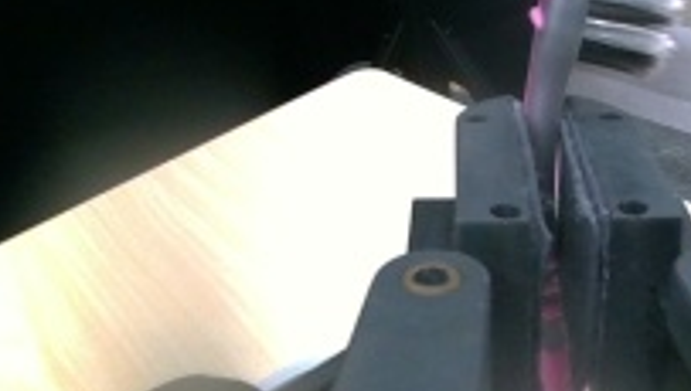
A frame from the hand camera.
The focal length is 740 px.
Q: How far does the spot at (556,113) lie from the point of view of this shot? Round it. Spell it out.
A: ten centimetres
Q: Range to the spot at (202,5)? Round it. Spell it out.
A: one hundred forty-one centimetres
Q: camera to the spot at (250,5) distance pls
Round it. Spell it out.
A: one hundred forty-seven centimetres
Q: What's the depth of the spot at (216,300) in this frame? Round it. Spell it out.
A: forty-eight centimetres
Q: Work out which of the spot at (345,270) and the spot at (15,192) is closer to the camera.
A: the spot at (345,270)
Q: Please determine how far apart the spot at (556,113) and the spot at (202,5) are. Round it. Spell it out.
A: one hundred thirty-nine centimetres
